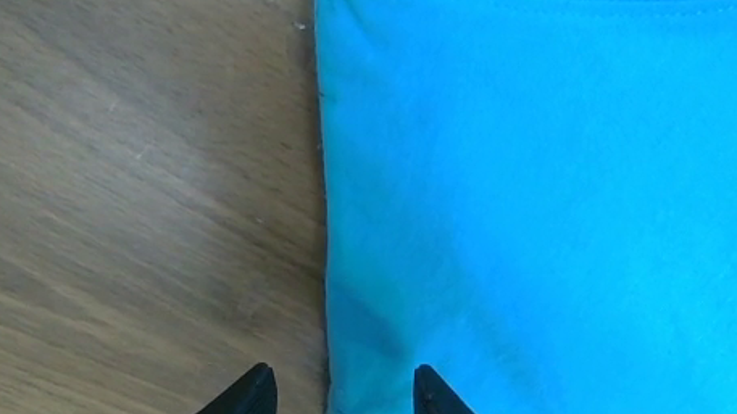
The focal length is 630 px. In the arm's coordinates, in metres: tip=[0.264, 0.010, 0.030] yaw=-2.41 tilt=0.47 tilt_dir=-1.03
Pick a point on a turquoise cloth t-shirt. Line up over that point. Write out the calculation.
Turquoise cloth t-shirt: pixel (600, 121)
Spot straight below the gripper: (336, 344)
Gap right in the image ≈ 0.063 m
Gap up in the image ≈ 0.056 m
Image right, in the arm's axes = (cos(yaw), sin(yaw)) = (cos(-2.41), sin(-2.41)) = (-0.744, -0.668)
Image up, in the arm's axes = (-sin(yaw), cos(yaw)) = (0.668, -0.744)
Move = gap right * image right + gap up * image up = 0.063 * (-0.744, -0.668) + 0.056 * (0.668, -0.744) = (-0.009, -0.084) m
Target = tip + move = (0.264, 0.010) + (-0.009, -0.084) = (0.255, -0.074) m
Distance to move = sqrt((-0.009)^2 + (-0.084)^2) = 0.084 m
Lined up to begin with (within 0.02 m)? 0.084 >= 0.02, so no
